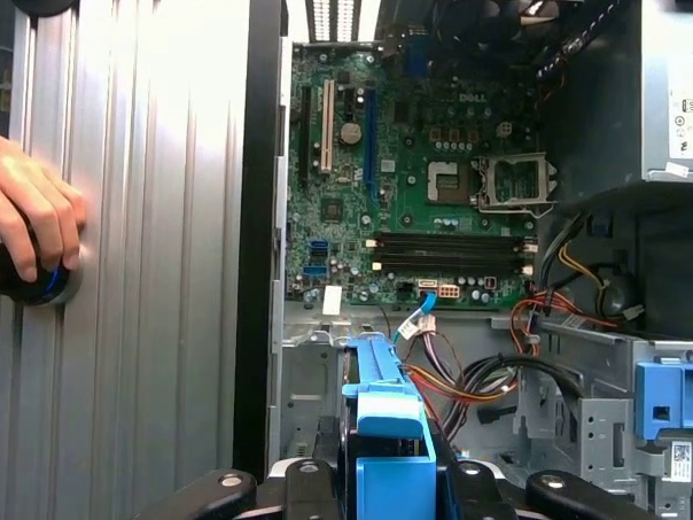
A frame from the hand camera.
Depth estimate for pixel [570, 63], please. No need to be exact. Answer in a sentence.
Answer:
It's roughly 389mm from the lens.
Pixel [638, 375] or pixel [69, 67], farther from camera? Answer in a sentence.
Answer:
Pixel [69, 67], it's more distant.
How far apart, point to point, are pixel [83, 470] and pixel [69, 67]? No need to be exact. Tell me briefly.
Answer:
roughly 391mm
